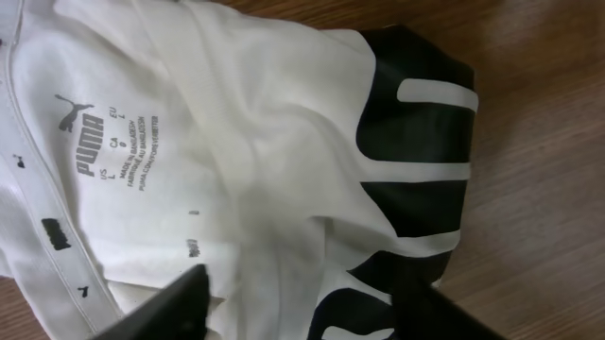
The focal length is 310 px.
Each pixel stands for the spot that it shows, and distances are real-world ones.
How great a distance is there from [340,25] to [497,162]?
138 millimetres

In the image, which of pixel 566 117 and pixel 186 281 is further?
pixel 566 117

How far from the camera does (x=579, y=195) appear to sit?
22.3 cm

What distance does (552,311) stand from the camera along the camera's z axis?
236mm

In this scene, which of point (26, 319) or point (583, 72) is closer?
point (26, 319)

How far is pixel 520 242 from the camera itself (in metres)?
0.22

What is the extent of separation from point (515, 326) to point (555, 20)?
219mm

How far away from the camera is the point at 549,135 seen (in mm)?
210

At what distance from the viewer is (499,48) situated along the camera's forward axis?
0.19 m

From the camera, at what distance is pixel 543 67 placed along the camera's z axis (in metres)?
0.20

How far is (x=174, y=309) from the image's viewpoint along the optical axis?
0.07m

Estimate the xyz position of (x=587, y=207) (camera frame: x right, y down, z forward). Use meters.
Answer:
(0.212, 0.027, 0.227)

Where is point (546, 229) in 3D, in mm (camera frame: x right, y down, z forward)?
(179, 43, 223)

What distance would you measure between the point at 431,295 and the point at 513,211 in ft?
0.61

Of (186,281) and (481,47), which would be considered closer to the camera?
(186,281)

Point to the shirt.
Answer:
[236, 142]

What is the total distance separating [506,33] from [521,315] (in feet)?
0.67

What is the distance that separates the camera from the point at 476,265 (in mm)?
215
